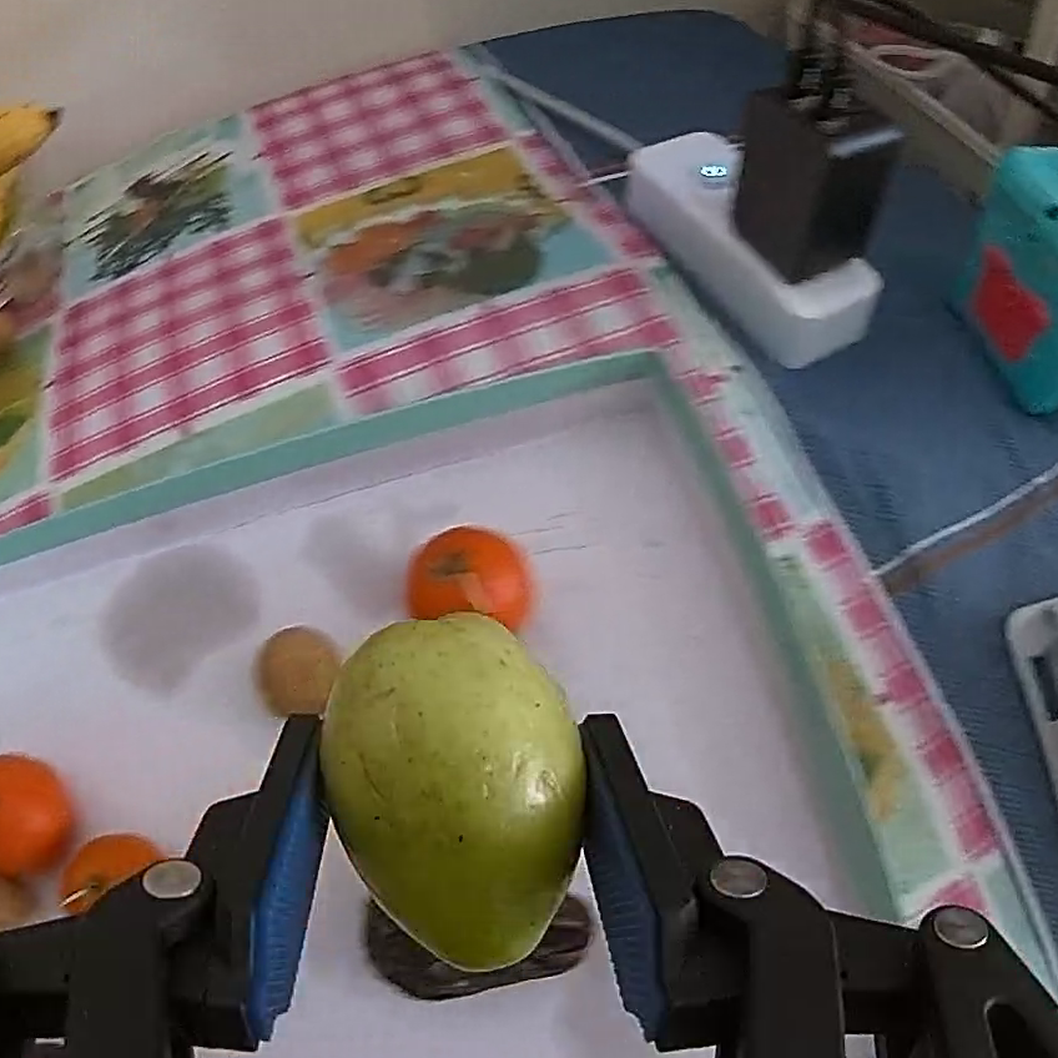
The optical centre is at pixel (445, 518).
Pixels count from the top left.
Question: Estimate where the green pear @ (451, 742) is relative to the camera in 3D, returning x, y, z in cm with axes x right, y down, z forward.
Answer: (0.1, 2.6, 9.6)

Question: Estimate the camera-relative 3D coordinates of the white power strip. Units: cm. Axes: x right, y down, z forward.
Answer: (9.6, -14.5, 27.9)

